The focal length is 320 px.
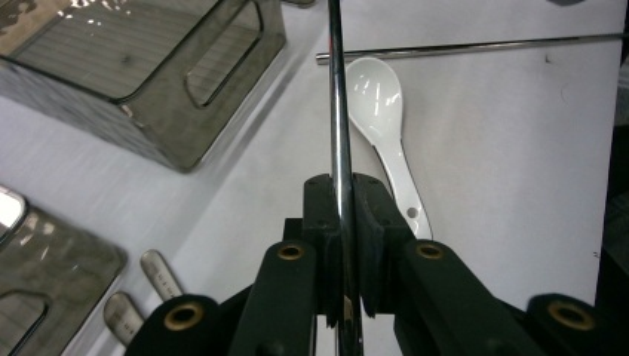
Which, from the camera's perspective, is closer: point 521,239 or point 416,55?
point 521,239

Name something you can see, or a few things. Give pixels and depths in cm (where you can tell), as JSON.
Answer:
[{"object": "basket", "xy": [46, 260], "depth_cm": 14.6}, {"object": "thin metal rod", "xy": [338, 111]}, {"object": "white ceramic spoon", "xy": [381, 125], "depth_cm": 21.4}]

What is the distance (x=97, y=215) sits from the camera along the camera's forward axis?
0.21 meters

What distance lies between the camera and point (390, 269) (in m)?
0.08

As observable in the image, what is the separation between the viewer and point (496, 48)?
250 mm

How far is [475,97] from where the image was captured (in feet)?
0.76

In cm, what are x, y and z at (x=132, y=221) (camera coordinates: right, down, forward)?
(-11.9, 2.8, 21.0)

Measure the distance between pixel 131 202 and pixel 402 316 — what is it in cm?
20.5

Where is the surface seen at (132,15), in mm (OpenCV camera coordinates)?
(-182, -163, 319)

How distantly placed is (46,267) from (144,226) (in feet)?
0.21

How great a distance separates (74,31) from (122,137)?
0.624 feet

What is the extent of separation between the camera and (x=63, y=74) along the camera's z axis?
286 millimetres

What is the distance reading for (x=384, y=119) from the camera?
0.22m

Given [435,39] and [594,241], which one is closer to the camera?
[594,241]

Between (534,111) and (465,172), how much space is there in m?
0.07

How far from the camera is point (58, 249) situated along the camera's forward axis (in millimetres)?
150

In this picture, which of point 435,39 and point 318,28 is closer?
point 435,39

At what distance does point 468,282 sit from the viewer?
0.06 meters
